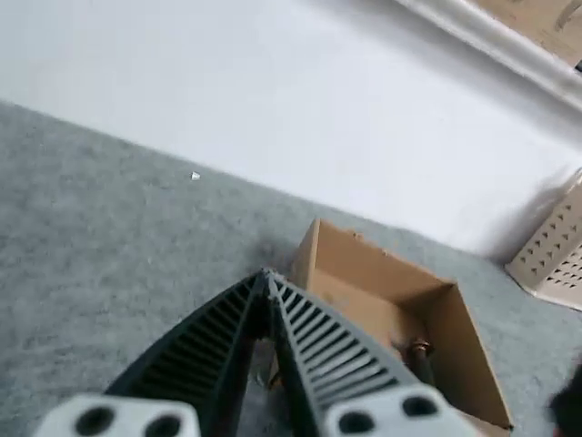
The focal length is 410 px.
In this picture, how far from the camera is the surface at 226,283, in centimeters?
32.5 centimeters
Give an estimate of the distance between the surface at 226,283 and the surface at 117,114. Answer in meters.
0.223 meters
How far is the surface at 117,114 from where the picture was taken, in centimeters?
42.1 centimeters
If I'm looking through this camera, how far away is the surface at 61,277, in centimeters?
26.1 centimeters
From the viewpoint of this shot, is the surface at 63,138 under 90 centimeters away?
yes
